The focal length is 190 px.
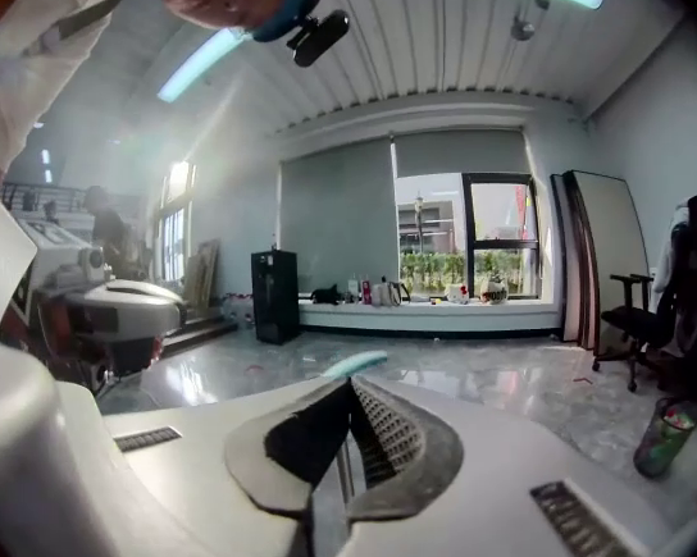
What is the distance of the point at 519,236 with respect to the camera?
6.543ft

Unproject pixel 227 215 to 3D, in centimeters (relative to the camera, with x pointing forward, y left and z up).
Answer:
(324.2, 229.4, 119.3)

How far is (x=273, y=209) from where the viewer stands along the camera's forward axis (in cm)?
291.7

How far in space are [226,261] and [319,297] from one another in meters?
2.009

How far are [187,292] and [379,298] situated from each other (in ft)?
11.959

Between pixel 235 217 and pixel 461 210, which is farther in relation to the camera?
pixel 235 217

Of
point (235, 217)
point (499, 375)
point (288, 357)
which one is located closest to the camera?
point (499, 375)

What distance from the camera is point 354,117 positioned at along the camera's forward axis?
7.368 ft

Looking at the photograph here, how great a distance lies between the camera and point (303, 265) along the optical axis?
2873mm

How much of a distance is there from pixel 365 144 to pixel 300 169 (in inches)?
43.51

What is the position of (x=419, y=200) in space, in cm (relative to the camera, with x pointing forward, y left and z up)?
(238.9, -94.4, 104.2)

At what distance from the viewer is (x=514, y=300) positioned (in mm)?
1959

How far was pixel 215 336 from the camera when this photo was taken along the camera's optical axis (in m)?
2.333

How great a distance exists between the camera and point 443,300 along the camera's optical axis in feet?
7.459

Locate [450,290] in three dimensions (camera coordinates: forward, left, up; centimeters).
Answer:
(224.8, -126.9, -14.3)

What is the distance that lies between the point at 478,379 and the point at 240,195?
4.229 m

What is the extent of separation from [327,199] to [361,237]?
2.618 feet

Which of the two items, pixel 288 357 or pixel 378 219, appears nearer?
pixel 288 357

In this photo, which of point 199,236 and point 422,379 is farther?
point 199,236

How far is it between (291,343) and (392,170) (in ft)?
8.574

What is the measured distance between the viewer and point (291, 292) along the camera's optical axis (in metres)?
2.447

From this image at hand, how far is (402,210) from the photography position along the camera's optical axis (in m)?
2.461

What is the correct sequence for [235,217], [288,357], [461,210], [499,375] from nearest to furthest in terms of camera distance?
[499,375], [288,357], [461,210], [235,217]
